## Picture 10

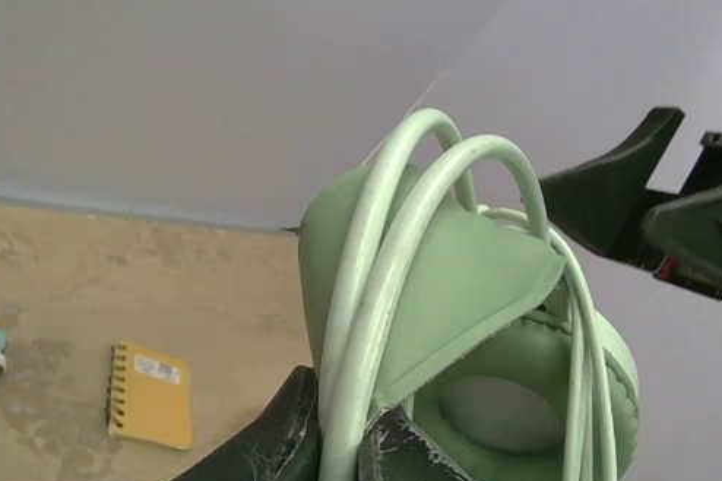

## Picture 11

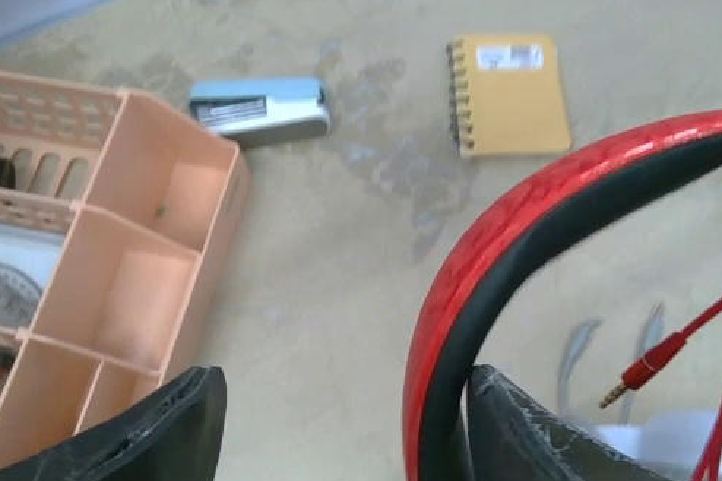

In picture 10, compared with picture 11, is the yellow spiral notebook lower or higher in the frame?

lower

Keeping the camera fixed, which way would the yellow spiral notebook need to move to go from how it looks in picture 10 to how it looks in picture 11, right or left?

right

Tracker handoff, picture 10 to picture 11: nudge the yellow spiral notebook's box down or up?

up

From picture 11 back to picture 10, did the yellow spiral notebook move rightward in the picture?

no

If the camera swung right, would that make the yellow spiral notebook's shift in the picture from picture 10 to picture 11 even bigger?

no

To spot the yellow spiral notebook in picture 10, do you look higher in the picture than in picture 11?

no

